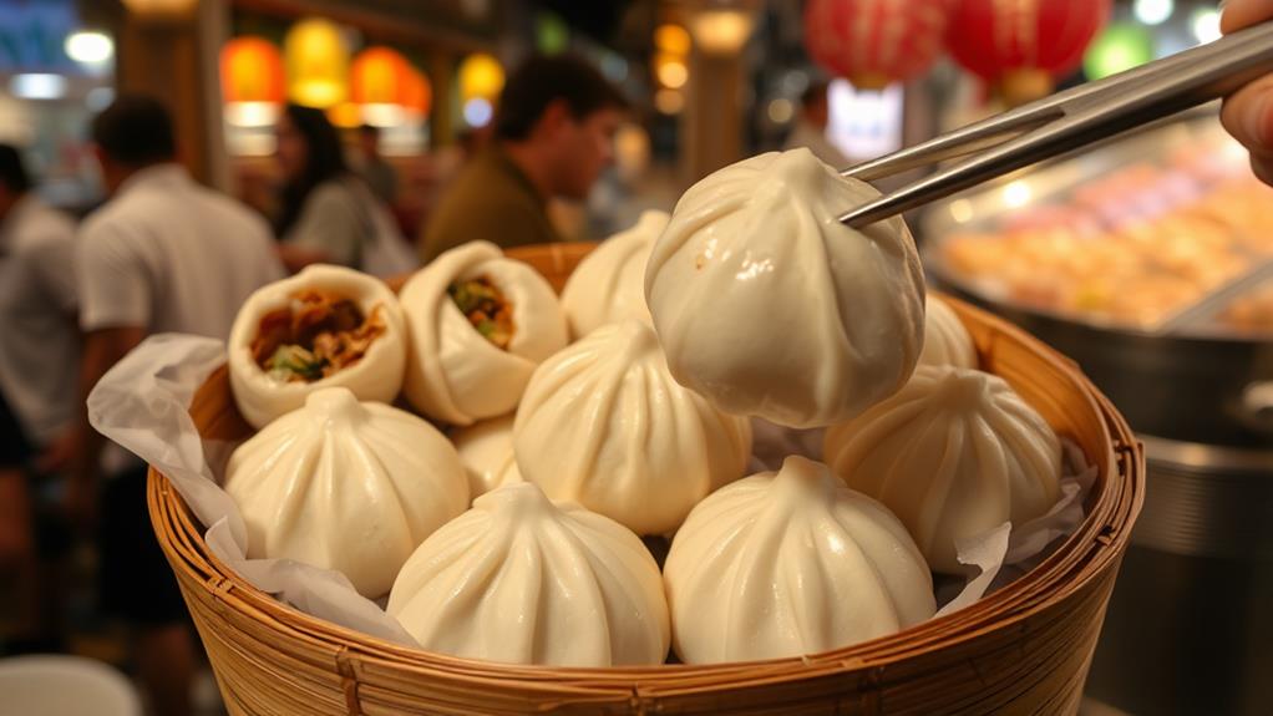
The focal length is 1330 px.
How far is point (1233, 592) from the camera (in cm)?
241.8
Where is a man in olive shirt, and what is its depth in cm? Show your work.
Pixel: (530, 157)
Opposite edges: (427, 260), (598, 72)
Apparent size = √((598 − 427)² + (260 − 72)²) = 254 px
True size ≈ 55.0 cm
Depth = focal length × true size ÷ apparent size = 1330 × 55.0 ÷ 254 = 288.0 cm
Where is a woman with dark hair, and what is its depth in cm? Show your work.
Pixel: (330, 202)
Opposite edges: (282, 117), (370, 273)
Apparent size = √((370 − 282)² + (273 − 117)²) = 179 px
True size ≈ 50.0 cm
Depth = focal length × true size ÷ apparent size = 1330 × 50.0 ÷ 179 = 371.5 cm
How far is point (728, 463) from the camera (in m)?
1.437
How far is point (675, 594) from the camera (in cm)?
133.1
